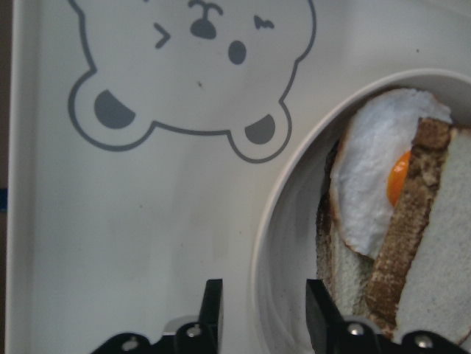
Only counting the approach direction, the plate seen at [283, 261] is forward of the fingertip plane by 3.7 centimetres.
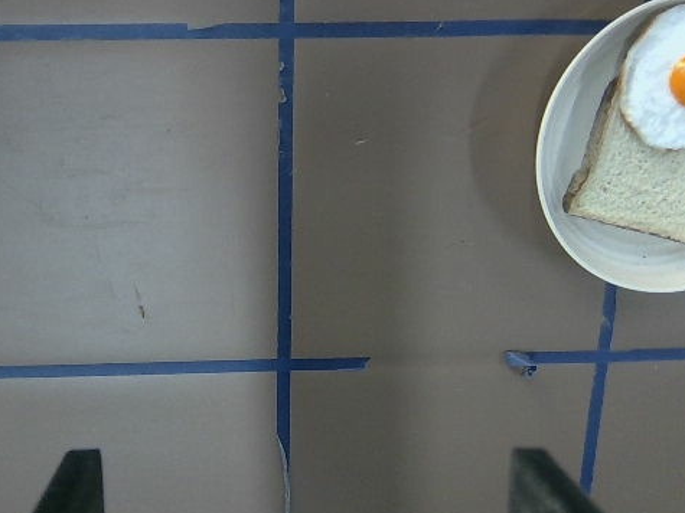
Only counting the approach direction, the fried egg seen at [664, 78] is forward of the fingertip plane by 27.9 centimetres.
